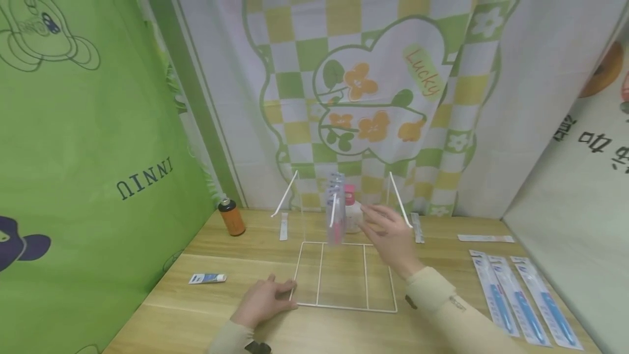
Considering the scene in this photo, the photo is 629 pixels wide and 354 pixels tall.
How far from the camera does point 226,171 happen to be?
0.847m

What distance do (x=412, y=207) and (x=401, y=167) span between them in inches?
8.64

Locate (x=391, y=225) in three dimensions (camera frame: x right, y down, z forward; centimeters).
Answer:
(16.0, 10.6, 47.0)

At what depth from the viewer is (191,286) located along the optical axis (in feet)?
2.138

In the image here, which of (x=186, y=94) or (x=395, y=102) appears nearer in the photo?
(x=395, y=102)

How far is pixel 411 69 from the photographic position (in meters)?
0.540

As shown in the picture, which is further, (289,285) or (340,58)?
(289,285)

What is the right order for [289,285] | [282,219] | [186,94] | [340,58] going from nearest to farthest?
[340,58] → [289,285] → [186,94] → [282,219]

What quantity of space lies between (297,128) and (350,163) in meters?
0.198

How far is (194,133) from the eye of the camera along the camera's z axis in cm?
76.7

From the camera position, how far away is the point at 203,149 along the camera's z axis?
31.70 inches

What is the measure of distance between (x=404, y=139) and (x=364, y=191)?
23.7 cm

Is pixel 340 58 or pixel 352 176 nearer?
pixel 340 58

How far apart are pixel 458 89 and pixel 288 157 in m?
0.479

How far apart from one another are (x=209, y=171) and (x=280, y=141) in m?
0.346

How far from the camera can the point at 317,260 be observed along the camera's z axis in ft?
2.260

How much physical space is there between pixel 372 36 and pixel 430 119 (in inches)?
9.88

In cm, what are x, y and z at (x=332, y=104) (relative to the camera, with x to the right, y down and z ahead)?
(5.6, -20.4, 60.6)

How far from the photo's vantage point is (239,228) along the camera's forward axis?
2.603 feet

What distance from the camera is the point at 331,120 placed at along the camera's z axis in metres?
0.633

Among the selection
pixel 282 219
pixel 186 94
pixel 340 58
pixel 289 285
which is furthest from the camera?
pixel 282 219

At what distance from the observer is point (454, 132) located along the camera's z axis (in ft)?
1.993

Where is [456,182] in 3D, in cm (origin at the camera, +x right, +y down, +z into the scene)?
(44.2, 2.1, 72.0)
